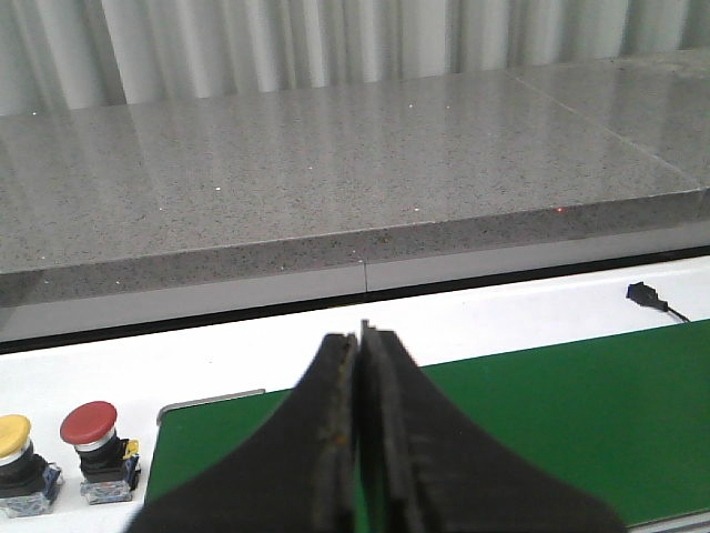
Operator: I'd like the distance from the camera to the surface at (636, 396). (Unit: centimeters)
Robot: Its depth is about 38.1 cm.
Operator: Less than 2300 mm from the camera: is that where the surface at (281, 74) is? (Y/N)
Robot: Y.
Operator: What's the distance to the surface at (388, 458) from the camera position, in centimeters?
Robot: It's 7.0 cm away.
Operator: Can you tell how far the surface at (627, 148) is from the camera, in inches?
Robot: Estimated at 28.1 in.
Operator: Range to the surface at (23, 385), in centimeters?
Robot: 53.9 cm or so.
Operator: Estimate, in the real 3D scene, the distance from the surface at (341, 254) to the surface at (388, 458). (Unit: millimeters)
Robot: approx 514 mm
